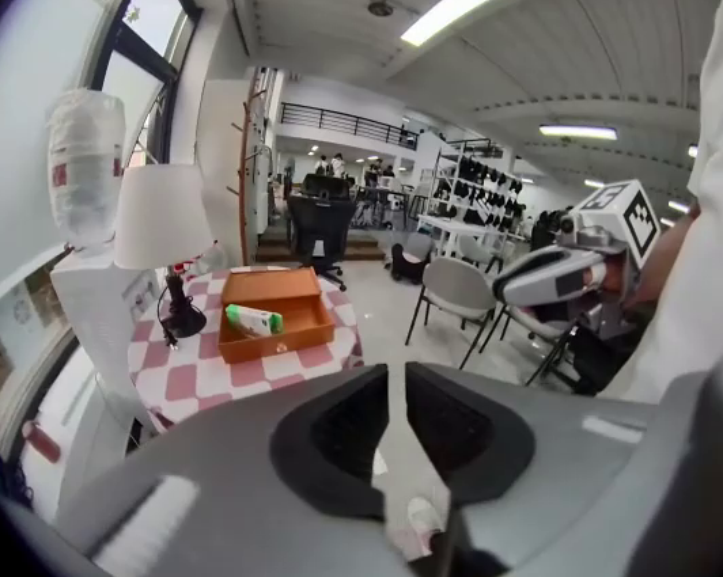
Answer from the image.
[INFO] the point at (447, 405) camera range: 7.1 centimeters
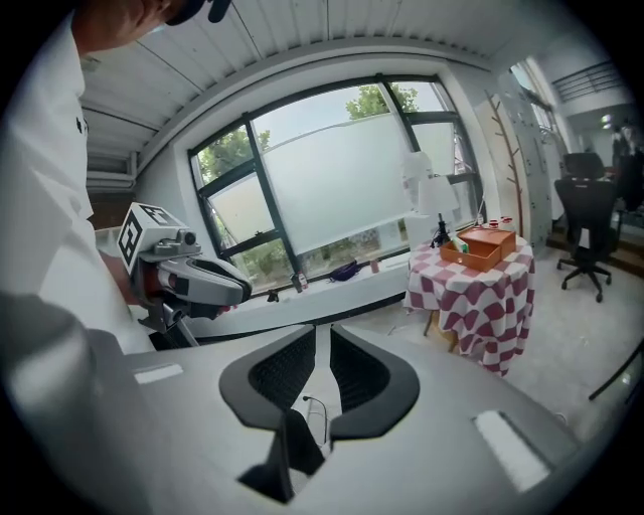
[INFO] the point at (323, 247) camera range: 175.0 centimeters
